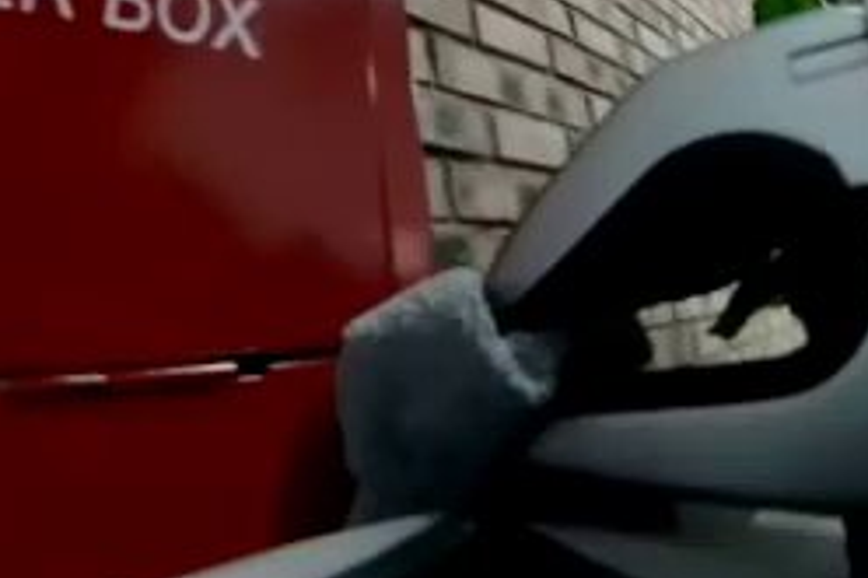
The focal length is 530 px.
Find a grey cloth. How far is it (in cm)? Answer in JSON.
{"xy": [439, 390], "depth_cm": 10.1}
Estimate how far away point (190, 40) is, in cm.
11.4
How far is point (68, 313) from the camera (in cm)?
8.9
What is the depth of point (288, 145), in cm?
12.9
